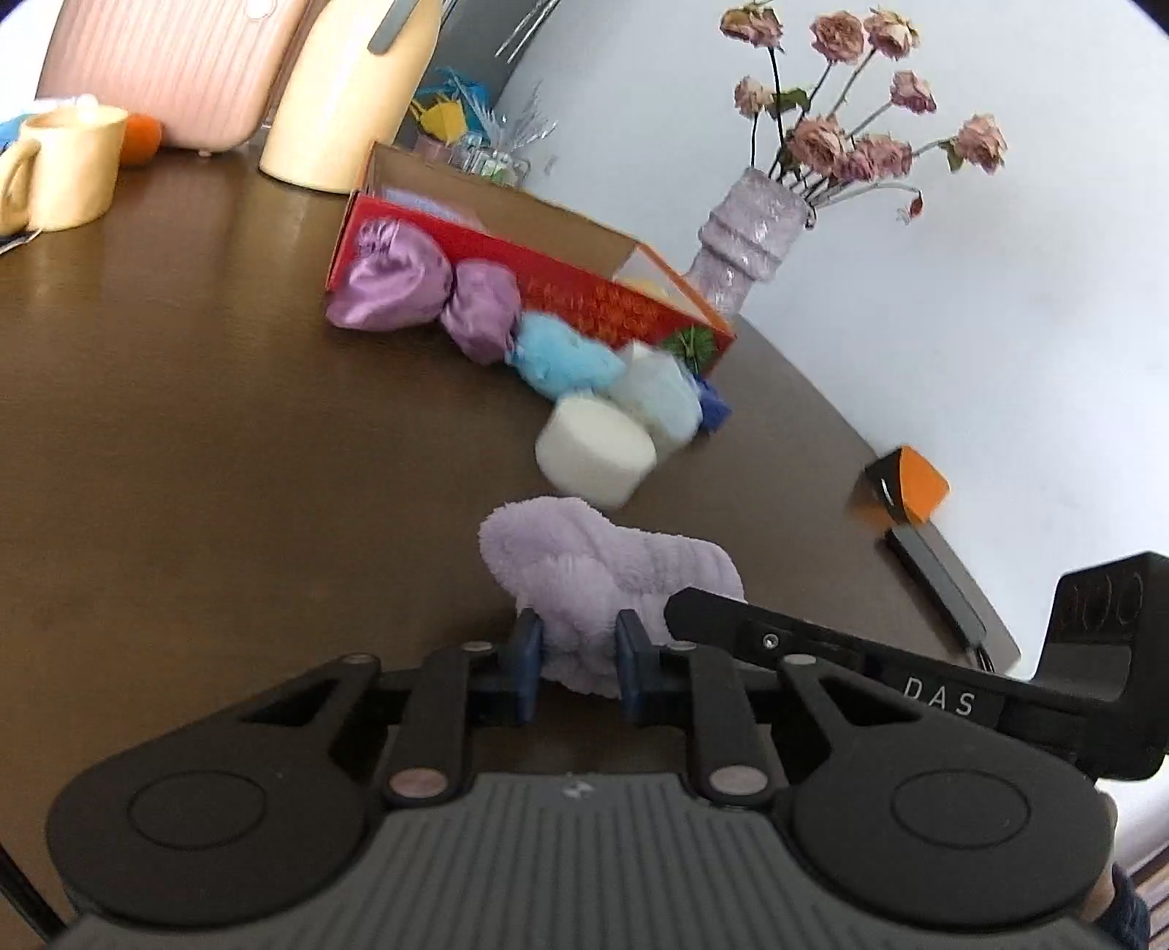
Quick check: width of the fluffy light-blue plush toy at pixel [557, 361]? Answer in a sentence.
It's about 6 centimeters across.
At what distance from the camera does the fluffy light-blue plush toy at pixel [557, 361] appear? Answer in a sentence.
The fluffy light-blue plush toy at pixel [557, 361] sits about 32 centimeters away.
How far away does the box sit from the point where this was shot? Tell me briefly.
Roughly 35 centimeters from the viewpoint.
